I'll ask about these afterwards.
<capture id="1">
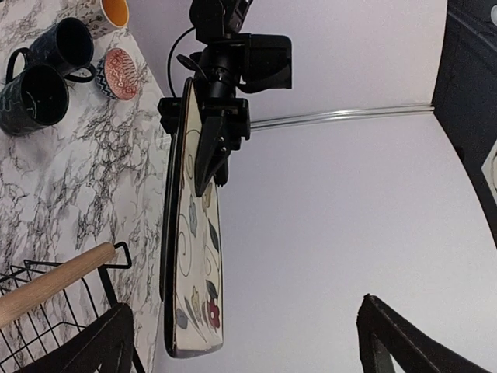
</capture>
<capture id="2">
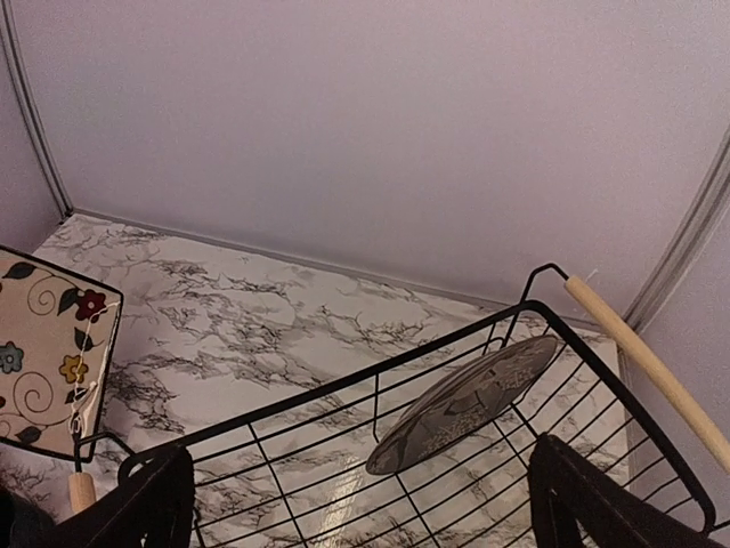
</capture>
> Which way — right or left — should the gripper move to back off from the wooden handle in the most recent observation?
left
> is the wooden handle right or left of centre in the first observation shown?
left
